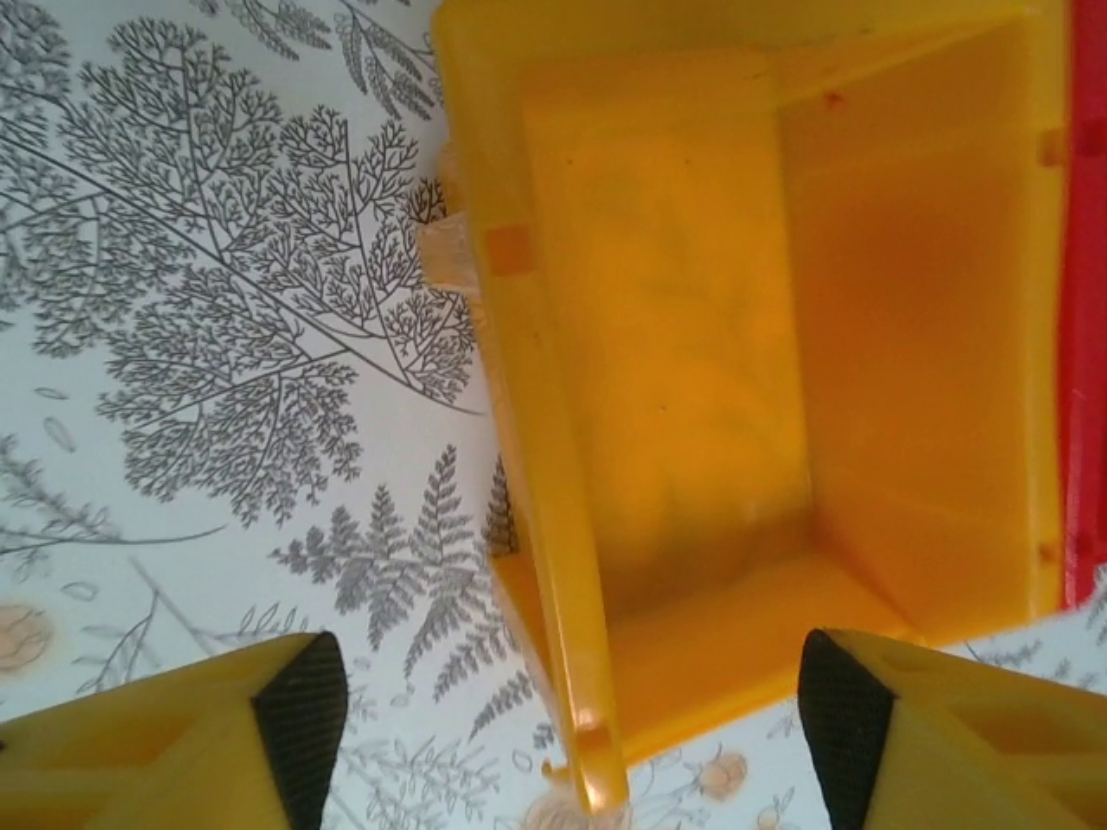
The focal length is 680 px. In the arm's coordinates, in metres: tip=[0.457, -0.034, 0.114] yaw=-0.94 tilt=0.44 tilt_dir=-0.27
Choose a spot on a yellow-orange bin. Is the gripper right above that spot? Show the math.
Yellow-orange bin: at (538, 434)
Spot straight below the gripper: (525, 595)
Error right in the image ≈ 0.002 m
Error up in the image ≈ 0.028 m
Image right, in the arm's axes = (cos(yaw), sin(yaw)) = (cos(-0.94), sin(-0.94)) = (0.590, -0.808)
Image up, in the arm's axes = (-sin(yaw), cos(yaw)) = (0.808, 0.590)
Move = error right × image right + error up × image up = 0.002 × (0.590, -0.808) + 0.028 × (0.808, 0.590) = (0.024, 0.015) m
Goal = tip + move = (0.457, -0.034) + (0.024, 0.015) = (0.481, -0.019) m
Distance to move = √(0.024² + 0.015²) = 0.028 m
Lined up (within 0.02 m)? 0.028 ≥ 0.02, so no
